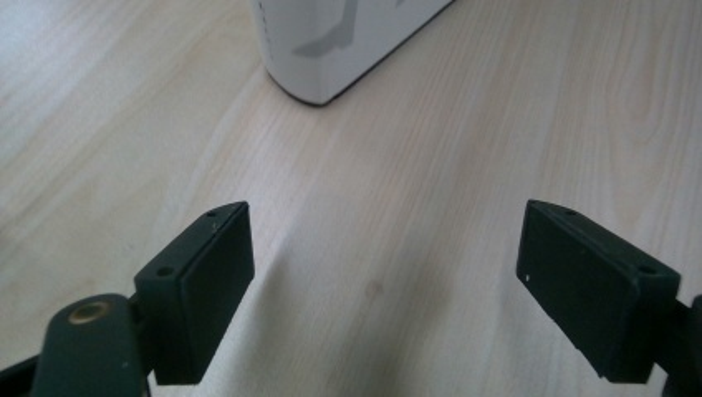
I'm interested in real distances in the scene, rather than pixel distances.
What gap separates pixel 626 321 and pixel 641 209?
0.102 metres

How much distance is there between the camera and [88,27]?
15.5 cm

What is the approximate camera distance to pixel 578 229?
0.247ft

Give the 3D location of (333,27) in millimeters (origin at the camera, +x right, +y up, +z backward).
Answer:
(-6, 55, -115)

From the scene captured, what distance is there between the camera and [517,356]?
0.386ft

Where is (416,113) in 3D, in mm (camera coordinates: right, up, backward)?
(27, 35, -149)

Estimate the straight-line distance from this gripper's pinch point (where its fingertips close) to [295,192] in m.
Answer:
0.038

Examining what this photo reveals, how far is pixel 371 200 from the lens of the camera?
0.134 metres

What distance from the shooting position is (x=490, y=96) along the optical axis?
15.5 cm

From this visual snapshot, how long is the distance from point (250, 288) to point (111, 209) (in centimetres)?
5.8

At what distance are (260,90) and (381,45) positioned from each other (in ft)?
0.173

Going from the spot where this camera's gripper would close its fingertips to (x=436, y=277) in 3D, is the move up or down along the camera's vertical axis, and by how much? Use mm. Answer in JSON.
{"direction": "down", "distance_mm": 20}

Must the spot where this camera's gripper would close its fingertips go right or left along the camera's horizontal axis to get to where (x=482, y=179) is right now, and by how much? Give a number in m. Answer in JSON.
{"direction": "right", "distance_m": 0.042}

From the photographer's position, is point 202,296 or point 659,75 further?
point 659,75

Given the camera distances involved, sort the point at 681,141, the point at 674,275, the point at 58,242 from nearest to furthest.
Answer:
1. the point at 674,275
2. the point at 58,242
3. the point at 681,141

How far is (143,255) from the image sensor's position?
0.401 ft

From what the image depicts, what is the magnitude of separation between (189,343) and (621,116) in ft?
0.600

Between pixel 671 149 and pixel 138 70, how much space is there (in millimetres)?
226

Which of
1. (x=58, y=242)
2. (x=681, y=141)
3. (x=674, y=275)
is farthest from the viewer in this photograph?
(x=681, y=141)

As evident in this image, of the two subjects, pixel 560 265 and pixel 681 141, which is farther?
pixel 681 141

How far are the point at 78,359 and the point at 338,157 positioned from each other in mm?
104

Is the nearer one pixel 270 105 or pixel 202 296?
pixel 202 296

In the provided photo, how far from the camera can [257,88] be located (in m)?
0.149

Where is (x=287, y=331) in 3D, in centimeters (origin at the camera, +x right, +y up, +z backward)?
(-2.1, -4.3, -11.6)

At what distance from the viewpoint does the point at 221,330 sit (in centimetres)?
7.4

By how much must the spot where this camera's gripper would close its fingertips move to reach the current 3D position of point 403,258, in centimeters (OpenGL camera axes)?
(0.9, -1.4, -1.4)

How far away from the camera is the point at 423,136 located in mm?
145
